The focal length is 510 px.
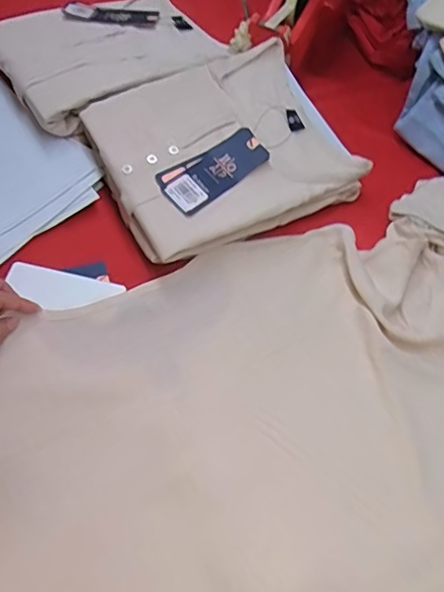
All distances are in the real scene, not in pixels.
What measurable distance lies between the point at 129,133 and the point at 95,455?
1.077 ft

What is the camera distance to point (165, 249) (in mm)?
499

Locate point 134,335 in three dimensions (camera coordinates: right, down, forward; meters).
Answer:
(-0.084, 0.038, 0.489)

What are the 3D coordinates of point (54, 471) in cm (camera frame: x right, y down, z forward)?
(-14.2, 14.8, 43.4)

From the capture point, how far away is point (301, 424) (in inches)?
18.00

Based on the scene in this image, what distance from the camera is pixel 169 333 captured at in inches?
19.34

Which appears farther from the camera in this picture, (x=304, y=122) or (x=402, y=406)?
(x=304, y=122)

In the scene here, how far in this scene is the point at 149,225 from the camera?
0.513m

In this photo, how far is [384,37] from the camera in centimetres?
69.5

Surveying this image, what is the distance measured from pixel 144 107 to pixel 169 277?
19.3cm

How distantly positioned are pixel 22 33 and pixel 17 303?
0.393 metres

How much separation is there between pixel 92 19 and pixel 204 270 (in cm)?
40.3

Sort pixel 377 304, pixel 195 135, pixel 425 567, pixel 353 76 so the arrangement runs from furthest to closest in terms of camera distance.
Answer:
1. pixel 353 76
2. pixel 195 135
3. pixel 377 304
4. pixel 425 567

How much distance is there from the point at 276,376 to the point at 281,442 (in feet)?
0.198

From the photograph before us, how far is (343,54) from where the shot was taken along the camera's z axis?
0.732 metres

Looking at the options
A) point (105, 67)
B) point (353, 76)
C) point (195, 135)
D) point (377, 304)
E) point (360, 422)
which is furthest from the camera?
point (353, 76)

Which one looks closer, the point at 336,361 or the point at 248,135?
the point at 336,361

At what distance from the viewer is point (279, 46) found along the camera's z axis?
0.615 metres

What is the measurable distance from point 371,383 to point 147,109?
0.369 m

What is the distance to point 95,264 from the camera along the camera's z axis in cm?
52.3

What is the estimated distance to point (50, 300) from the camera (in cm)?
51.8

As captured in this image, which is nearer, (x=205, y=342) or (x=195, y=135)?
(x=205, y=342)

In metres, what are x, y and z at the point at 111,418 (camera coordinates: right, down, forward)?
(-0.098, 0.108, 0.452)
